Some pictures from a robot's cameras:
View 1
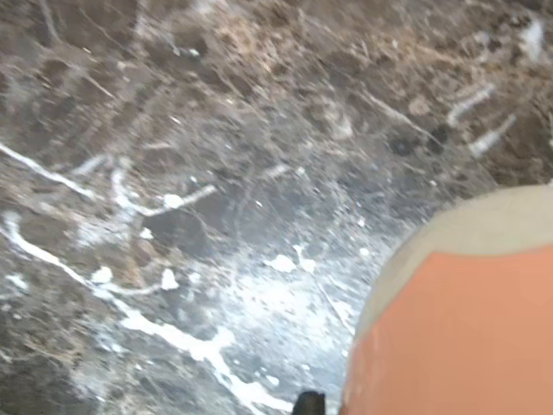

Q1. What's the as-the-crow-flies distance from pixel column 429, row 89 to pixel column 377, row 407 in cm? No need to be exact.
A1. 15

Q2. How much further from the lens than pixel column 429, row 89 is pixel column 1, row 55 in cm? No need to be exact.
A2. 7

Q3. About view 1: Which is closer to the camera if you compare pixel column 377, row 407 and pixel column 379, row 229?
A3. pixel column 377, row 407

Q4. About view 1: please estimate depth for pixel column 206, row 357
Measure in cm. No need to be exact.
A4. 25

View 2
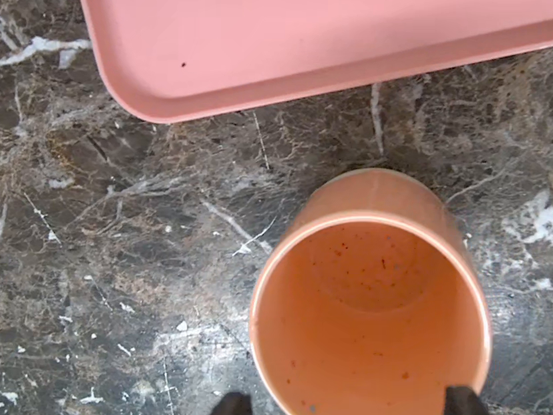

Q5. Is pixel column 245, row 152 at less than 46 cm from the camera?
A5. Yep

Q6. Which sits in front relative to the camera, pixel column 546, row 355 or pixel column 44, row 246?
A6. pixel column 546, row 355

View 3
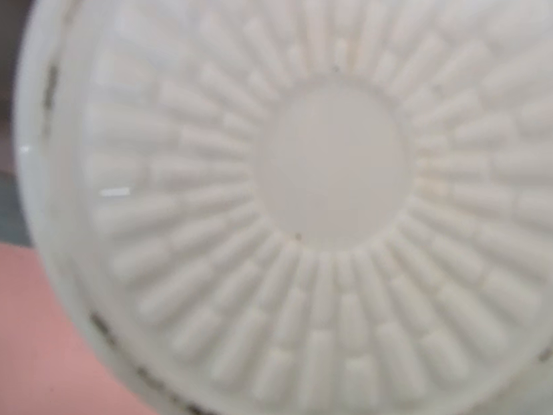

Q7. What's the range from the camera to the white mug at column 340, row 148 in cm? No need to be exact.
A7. 5

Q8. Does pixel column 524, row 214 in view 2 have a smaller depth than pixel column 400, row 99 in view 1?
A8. Nope

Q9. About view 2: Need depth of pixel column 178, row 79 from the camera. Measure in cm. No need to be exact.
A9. 25

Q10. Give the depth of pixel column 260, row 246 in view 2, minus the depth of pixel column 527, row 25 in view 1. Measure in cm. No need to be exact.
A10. 10

